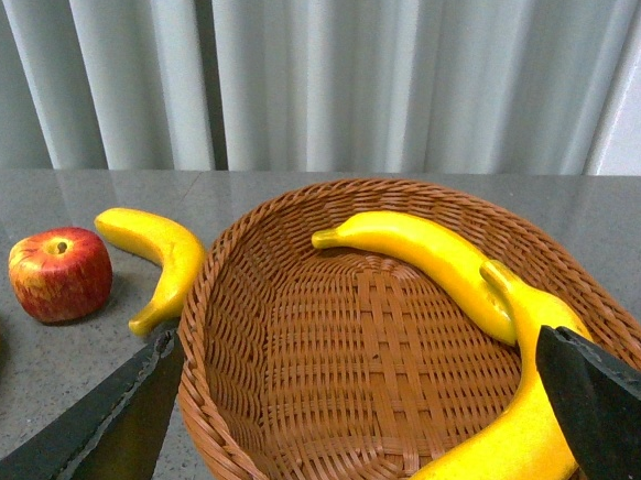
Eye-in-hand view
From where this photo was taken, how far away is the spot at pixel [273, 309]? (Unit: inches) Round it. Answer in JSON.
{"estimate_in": 13}

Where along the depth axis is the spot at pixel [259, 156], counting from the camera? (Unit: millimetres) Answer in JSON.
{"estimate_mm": 639}

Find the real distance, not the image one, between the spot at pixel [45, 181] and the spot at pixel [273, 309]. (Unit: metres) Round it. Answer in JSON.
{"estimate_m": 0.44}

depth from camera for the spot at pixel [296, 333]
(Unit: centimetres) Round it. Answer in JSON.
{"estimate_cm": 31}

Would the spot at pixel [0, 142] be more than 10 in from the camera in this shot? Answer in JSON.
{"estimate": true}

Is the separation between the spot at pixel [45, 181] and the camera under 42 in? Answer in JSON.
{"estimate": true}

